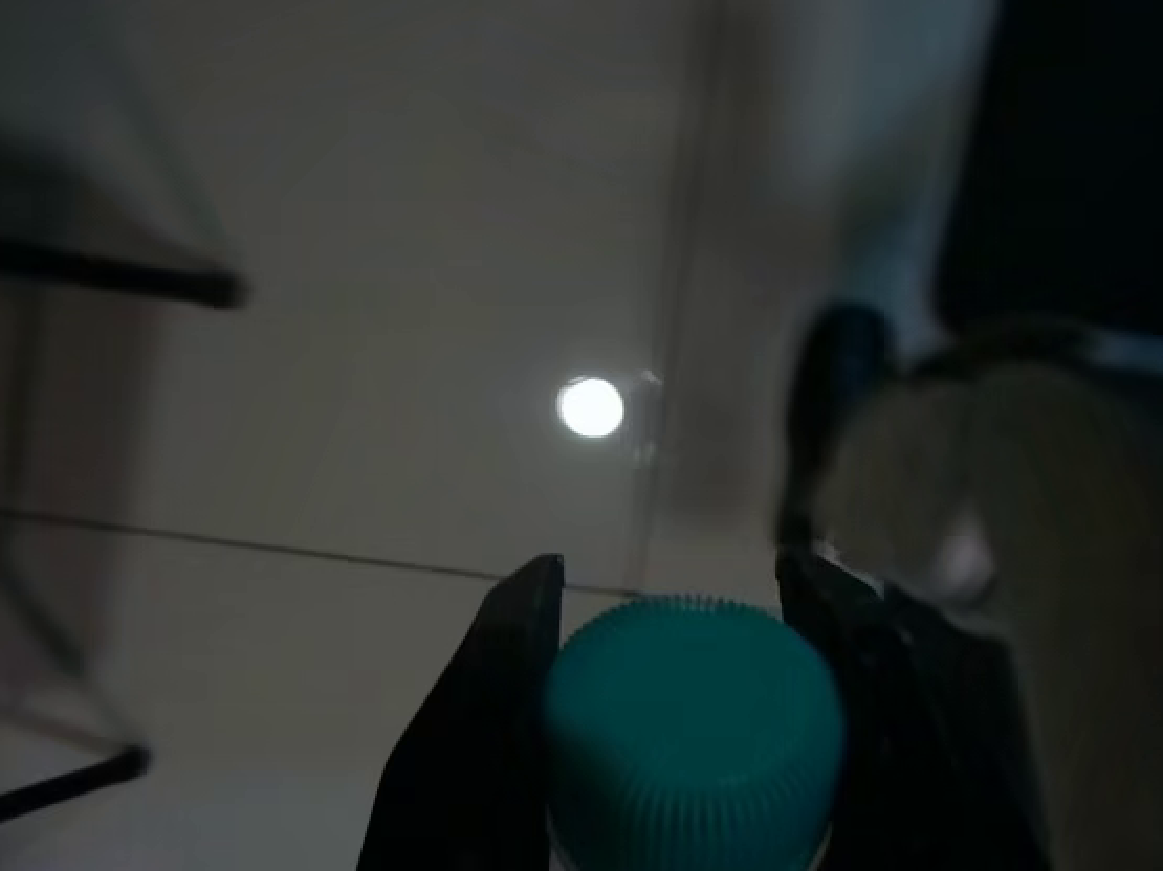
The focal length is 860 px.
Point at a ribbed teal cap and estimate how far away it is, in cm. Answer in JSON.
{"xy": [692, 712], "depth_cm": 7.0}
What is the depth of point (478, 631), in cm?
8.6
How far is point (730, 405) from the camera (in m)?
0.584
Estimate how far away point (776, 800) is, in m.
0.067
